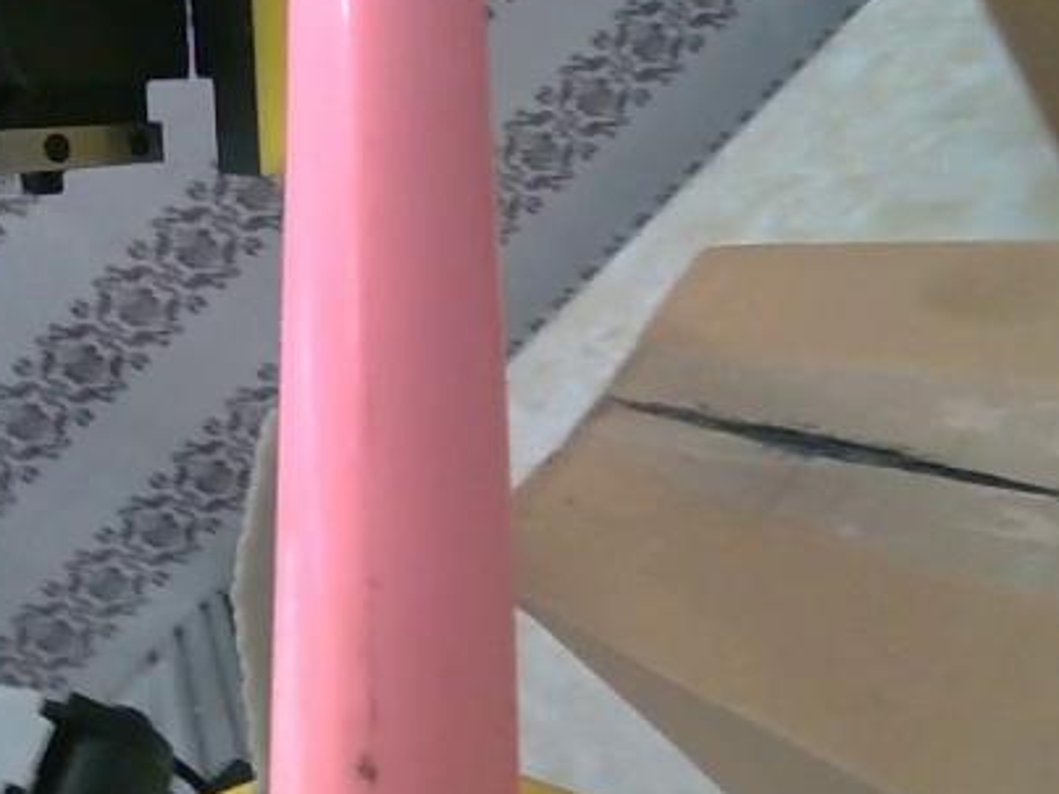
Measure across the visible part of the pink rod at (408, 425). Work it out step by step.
Actual size ≈ 1.2 cm
Endpoints: (282, 425), (505, 425)
Apparent size = 505 - 282 = 223 px
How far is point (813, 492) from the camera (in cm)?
24.4
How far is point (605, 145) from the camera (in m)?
0.813
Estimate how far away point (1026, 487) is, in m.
0.204
